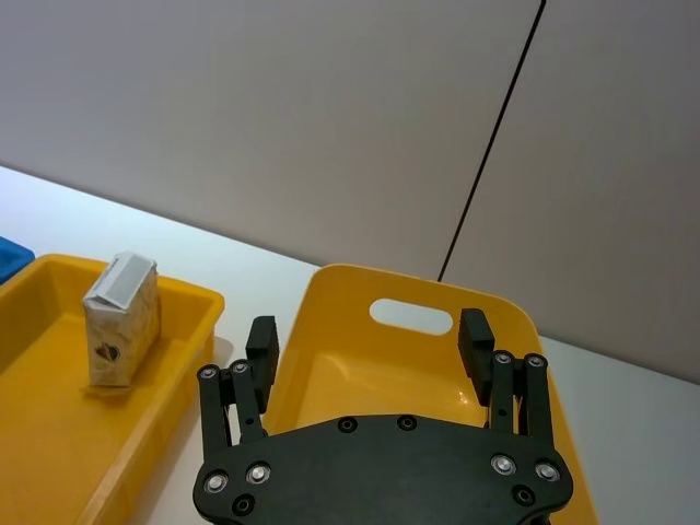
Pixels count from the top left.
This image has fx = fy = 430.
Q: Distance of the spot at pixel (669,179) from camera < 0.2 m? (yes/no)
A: no
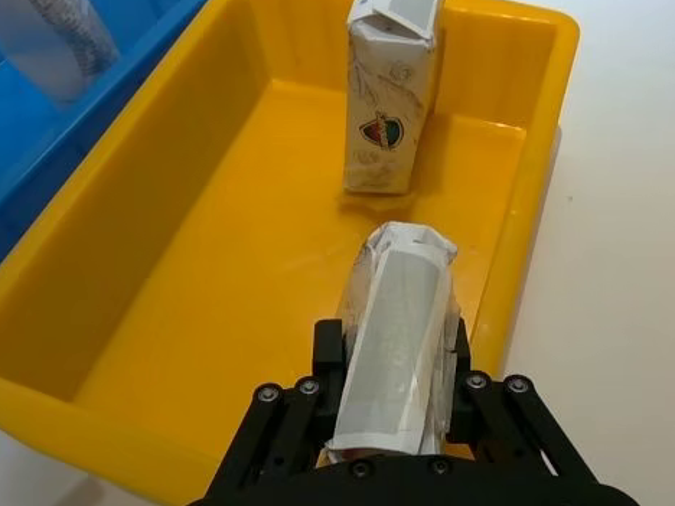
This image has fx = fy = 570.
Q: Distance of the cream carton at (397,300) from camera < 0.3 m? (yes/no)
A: yes
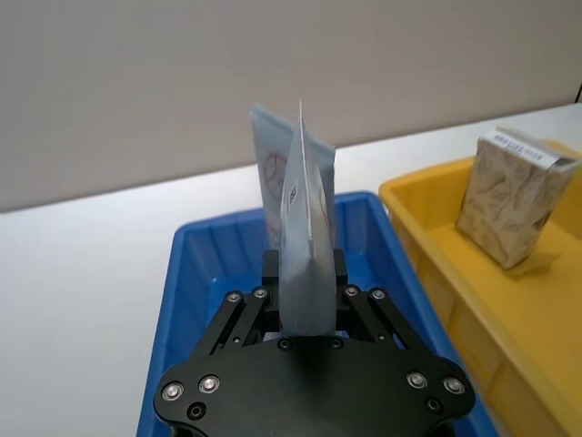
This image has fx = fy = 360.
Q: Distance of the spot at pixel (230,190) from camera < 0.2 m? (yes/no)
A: no
